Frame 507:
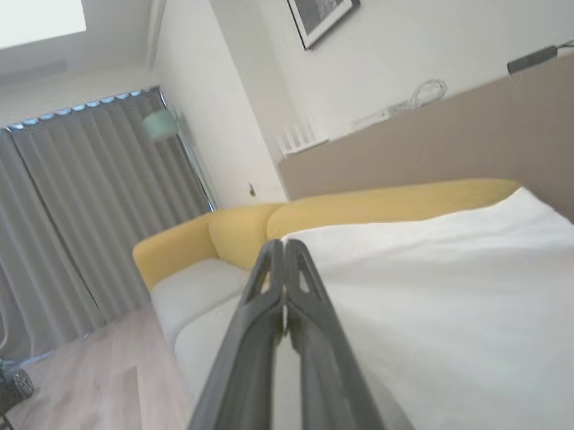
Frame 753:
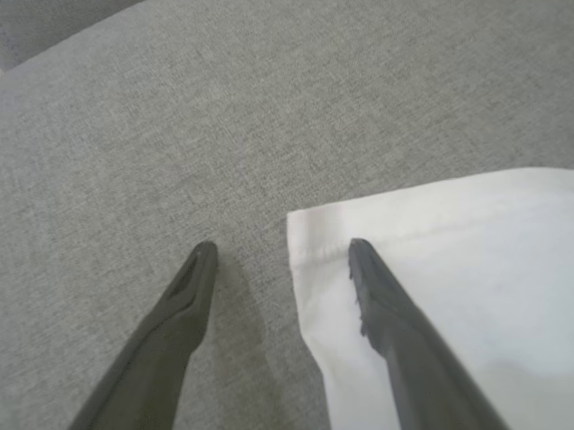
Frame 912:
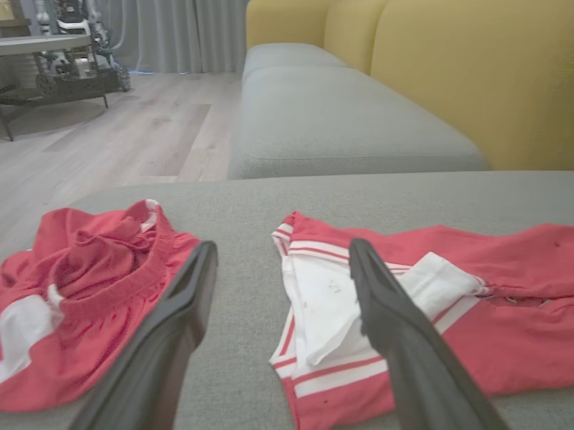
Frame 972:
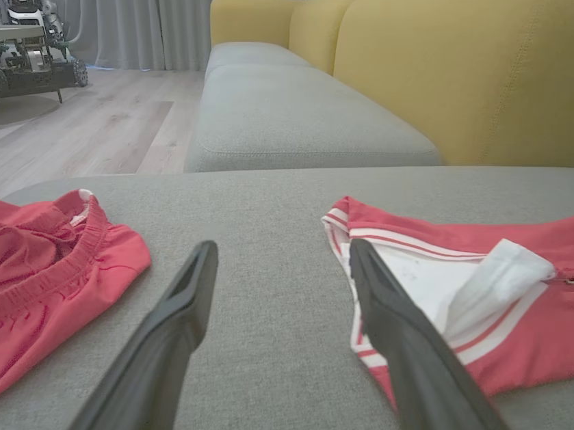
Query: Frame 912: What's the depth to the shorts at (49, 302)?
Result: 25cm
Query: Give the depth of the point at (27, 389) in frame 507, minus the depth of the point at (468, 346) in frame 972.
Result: 204cm
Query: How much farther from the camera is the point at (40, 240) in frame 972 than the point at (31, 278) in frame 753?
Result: 14cm
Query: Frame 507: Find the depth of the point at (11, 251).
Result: 301cm
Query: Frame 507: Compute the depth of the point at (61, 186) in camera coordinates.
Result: 320cm
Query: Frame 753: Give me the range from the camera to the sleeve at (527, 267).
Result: 10cm
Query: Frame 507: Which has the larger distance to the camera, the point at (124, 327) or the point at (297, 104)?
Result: the point at (124, 327)
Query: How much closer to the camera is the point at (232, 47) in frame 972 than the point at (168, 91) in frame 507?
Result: 109cm
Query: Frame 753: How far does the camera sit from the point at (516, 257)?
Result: 10cm
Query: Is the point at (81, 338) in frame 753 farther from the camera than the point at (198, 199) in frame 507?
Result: no
